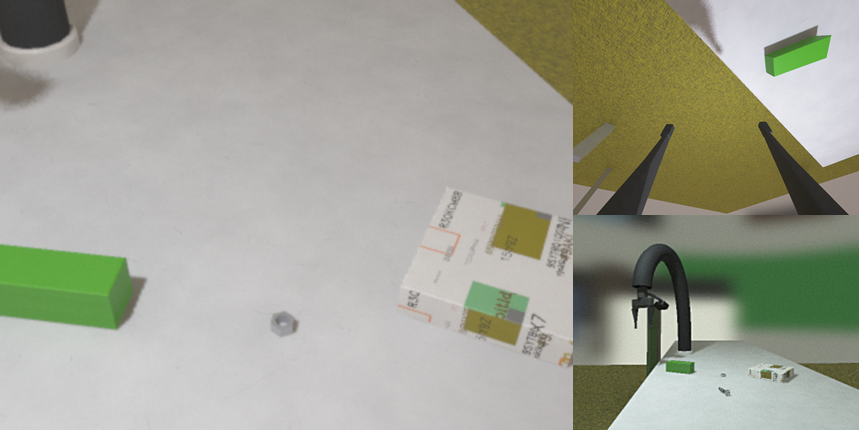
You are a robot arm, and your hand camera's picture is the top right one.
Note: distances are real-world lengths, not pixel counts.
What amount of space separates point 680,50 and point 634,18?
0.404m

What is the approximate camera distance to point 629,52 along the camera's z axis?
0.973 metres

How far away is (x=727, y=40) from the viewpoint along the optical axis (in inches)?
8.07

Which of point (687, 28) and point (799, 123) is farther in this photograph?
point (687, 28)

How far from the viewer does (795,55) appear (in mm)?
191

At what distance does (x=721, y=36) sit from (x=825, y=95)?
330 millimetres

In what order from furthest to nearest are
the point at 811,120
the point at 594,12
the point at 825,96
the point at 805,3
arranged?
the point at 594,12 > the point at 811,120 > the point at 825,96 > the point at 805,3

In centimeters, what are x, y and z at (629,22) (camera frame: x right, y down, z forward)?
(-73.0, -71.9, 85.1)

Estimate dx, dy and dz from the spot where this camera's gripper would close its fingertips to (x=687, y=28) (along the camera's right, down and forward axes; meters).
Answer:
(-0.255, -0.720, 0.769)

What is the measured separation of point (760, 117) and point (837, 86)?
127.9 centimetres

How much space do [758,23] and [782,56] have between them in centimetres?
7.7

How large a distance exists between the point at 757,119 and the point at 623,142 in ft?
7.193

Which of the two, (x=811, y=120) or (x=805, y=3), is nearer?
(x=805, y=3)

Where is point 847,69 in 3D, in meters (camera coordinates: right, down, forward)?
(0.326, -0.092, 0.249)

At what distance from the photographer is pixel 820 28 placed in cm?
20.1

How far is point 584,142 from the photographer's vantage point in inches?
45.42

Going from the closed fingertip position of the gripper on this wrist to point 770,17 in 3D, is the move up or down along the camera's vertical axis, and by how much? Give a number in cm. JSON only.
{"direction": "up", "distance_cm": 18.9}

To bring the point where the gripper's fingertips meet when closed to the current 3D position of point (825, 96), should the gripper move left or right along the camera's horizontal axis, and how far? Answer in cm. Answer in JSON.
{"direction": "right", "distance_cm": 31.2}

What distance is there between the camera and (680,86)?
46.53 inches

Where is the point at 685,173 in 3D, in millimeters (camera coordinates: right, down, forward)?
(-712, 1512, 2312)

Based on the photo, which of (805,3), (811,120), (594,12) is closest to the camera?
(805,3)

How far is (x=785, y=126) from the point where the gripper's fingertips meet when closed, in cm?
33.4

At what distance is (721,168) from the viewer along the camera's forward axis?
7.386 ft

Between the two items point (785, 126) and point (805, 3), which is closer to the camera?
point (805, 3)

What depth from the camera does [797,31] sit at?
202 mm

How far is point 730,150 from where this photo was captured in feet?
6.261

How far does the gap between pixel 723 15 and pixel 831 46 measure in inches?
9.55
